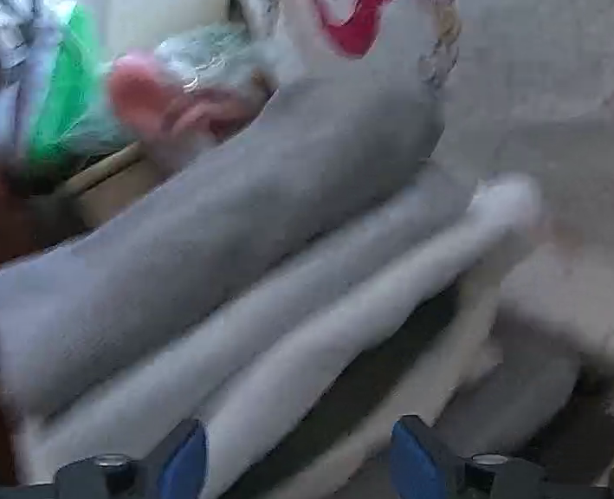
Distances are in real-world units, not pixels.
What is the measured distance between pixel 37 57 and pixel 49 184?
174mm

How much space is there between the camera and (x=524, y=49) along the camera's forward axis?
0.485 m

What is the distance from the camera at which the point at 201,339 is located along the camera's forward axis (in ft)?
0.940

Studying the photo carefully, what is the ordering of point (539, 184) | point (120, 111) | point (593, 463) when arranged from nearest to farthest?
point (593, 463) < point (539, 184) < point (120, 111)

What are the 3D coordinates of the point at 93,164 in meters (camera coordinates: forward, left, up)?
(0.847, 0.290, 0.119)

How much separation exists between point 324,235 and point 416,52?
361mm

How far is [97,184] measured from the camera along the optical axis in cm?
84.2

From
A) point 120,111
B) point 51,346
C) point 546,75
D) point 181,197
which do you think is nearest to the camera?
point 51,346

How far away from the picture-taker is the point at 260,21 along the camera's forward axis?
0.841 m

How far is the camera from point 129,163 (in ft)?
2.776

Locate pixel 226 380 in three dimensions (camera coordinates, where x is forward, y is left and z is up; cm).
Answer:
(28.9, 3.7, -6.0)

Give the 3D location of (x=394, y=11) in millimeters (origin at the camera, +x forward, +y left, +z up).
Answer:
(616, -88, 240)

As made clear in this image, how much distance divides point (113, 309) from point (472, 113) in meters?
0.415

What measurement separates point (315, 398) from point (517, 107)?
1.127 ft

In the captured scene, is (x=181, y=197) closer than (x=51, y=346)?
No

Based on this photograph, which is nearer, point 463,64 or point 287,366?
point 287,366

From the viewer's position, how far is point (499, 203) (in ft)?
1.159

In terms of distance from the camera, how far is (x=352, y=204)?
320 mm

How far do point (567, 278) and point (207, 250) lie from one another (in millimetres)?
365

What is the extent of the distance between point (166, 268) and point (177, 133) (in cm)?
48.8

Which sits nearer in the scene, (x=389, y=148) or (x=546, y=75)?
(x=389, y=148)

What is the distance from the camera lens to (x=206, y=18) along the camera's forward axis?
3.704 ft

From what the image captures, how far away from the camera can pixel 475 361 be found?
0.378 meters
